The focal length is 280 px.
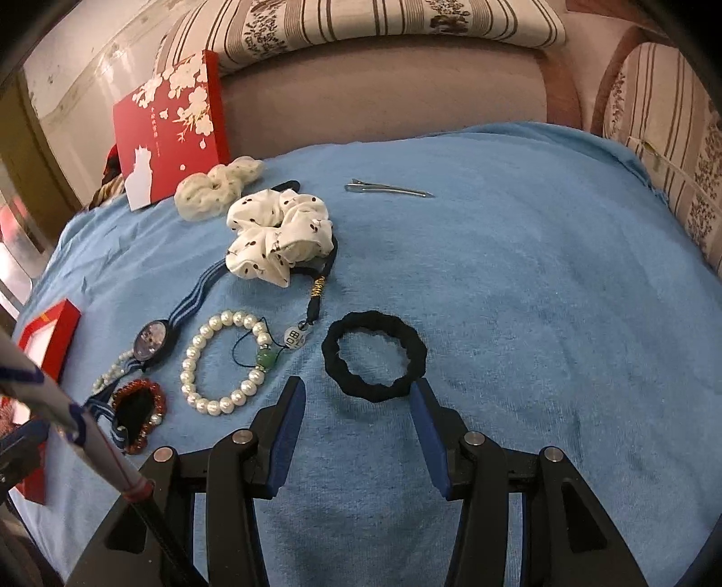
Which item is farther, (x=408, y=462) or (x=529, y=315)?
(x=529, y=315)

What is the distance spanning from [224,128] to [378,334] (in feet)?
1.353

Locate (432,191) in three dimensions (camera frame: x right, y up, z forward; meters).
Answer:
(0.072, 0.113, 0.239)

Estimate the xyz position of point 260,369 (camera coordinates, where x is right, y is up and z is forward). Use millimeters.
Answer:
(-57, -35, 156)

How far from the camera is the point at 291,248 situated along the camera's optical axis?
15.8 centimetres

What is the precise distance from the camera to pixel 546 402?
4.47 inches

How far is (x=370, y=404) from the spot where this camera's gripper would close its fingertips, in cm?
1.4

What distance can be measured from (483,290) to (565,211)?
14.7 cm

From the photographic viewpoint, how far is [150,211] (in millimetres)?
363

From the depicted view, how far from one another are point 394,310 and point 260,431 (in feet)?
0.361

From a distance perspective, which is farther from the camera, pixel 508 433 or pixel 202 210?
pixel 202 210

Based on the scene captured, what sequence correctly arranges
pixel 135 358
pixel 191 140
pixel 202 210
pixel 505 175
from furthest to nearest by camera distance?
pixel 191 140
pixel 202 210
pixel 505 175
pixel 135 358

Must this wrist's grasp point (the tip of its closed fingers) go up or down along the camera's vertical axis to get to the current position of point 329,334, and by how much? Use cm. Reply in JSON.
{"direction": "up", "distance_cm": 2.3}

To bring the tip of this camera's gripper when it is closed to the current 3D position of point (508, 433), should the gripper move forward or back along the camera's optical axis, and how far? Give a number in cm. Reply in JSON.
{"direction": "back", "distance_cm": 1.9}

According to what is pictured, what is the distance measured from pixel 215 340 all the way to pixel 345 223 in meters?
0.139

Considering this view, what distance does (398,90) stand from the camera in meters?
0.328

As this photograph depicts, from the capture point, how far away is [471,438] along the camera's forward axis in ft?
0.249

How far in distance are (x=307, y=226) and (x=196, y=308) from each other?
0.112 metres

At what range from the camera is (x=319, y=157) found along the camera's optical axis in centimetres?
34.0

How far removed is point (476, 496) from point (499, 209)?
227 mm

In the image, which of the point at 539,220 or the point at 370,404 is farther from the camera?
the point at 539,220

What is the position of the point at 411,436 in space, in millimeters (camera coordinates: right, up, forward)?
(27, -61, 123)

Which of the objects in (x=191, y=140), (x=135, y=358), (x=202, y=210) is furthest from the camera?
(x=191, y=140)

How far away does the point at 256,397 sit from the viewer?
14.9 cm

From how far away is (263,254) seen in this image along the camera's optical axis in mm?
163

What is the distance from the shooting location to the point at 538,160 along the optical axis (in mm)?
260

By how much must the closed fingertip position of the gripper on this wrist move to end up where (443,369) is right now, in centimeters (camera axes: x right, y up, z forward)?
(4.5, 0.6, 1.0)
